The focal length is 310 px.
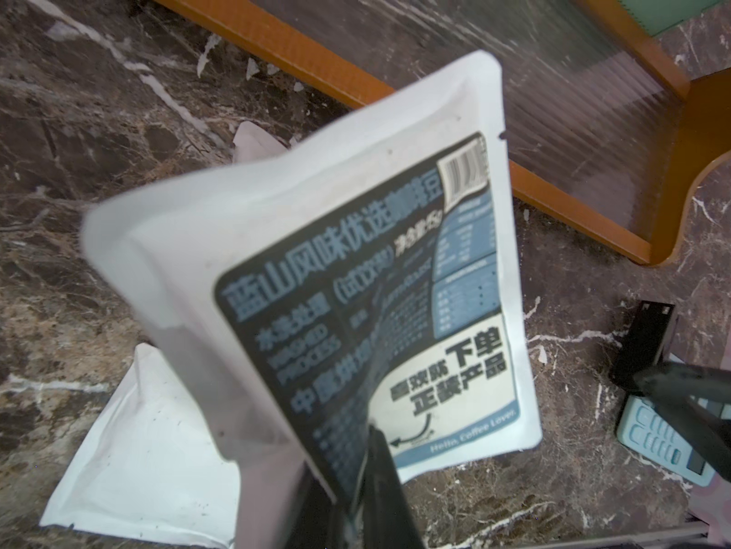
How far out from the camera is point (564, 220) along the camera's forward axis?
0.282 metres

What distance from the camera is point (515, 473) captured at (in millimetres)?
311

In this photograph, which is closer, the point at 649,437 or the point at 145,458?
the point at 145,458

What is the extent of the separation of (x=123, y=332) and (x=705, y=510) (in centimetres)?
84.4

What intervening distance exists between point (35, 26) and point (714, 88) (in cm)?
53.7

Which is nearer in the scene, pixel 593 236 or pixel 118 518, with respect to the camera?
pixel 118 518

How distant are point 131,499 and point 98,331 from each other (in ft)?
0.292

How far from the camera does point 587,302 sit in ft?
1.106

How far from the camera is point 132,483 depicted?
163 millimetres

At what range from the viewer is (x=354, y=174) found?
2.48 inches

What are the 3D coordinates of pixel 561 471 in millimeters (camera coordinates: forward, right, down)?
(342, 212, 200)

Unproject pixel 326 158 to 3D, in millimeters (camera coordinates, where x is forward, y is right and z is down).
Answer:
(62, -8, -22)

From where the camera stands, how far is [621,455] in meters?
0.391

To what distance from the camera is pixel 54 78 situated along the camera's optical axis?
14.4 cm

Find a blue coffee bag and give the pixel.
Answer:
(352, 285)

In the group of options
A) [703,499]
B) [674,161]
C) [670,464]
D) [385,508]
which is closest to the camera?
[385,508]

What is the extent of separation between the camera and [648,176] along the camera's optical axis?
345 mm

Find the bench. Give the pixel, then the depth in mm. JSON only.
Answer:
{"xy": [20, 189], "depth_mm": 142}

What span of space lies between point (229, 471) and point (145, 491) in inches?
1.71
